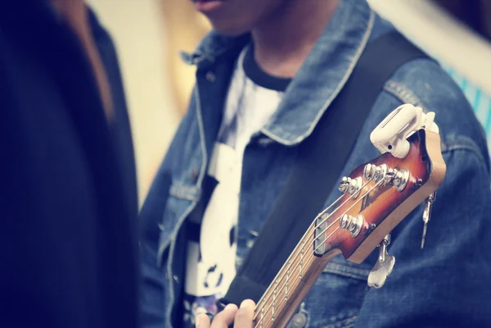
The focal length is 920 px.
Which would the camera see as farther away: the metal hardware on headstock seen at (427, 215) or the guitar strap seen at (319, 167)? the guitar strap
What distance is the guitar headstock seen at (380, 198) from the camera at? Measure in m. 1.05 meters
Camera-wise, pixel (317, 202) or pixel (289, 37), which is closer? pixel (317, 202)
Does pixel (415, 262) lie farther from the camera than the white t-shirt? Write 1 for yes and 0 for no. 0
Along the viewing direction, how far away is pixel (218, 202)? Measure in m. 1.55 meters
Kindly provide the distance between the white t-shirt seen at (227, 187) and the metal hardware on headstock seen at (427, 215). Measure in m. 0.59 meters
What's the distance between the guitar headstock seen at (380, 198) and the guitar strap seen at (319, 167)? Measure in m. 0.31 meters
Length of the straight line joining pixel (415, 262) and pixel (317, 202)? Measure in m. 0.17 meters
